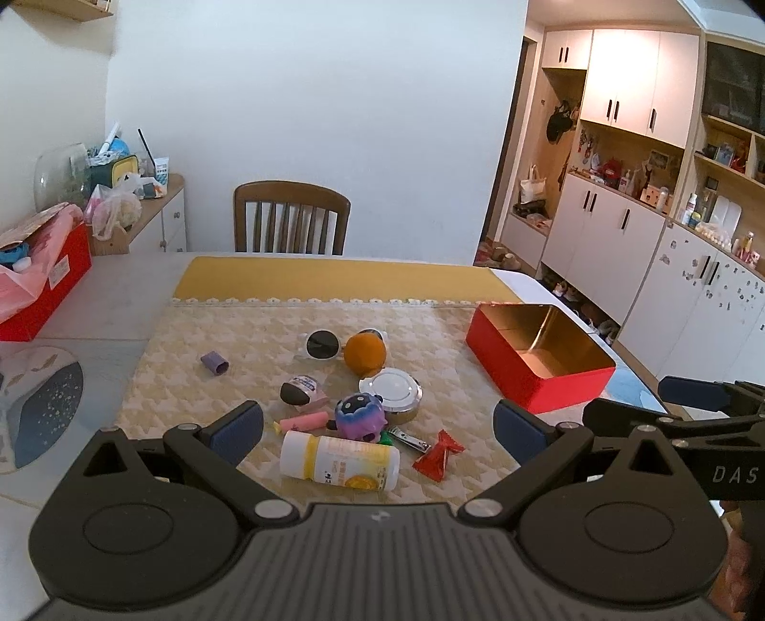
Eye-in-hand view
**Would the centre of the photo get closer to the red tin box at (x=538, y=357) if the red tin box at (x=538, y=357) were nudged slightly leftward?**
yes

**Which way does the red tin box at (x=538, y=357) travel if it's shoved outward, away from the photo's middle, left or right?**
right

